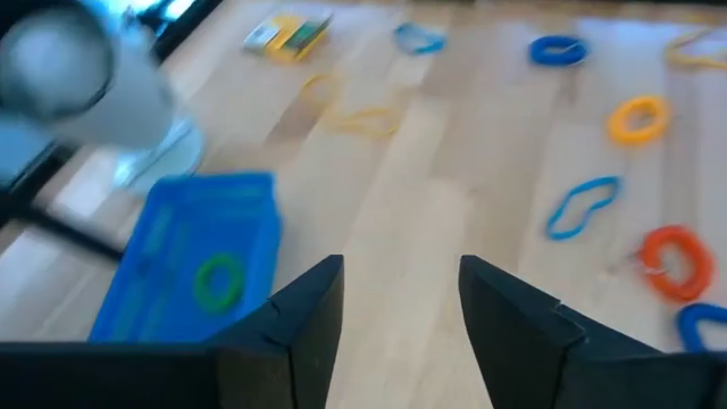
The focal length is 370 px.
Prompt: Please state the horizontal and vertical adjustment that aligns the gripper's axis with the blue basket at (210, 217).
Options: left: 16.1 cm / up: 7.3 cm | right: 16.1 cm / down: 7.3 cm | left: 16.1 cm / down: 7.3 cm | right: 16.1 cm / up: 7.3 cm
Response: left: 16.1 cm / down: 7.3 cm

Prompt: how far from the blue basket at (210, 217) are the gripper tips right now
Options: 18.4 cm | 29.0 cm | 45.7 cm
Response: 29.0 cm

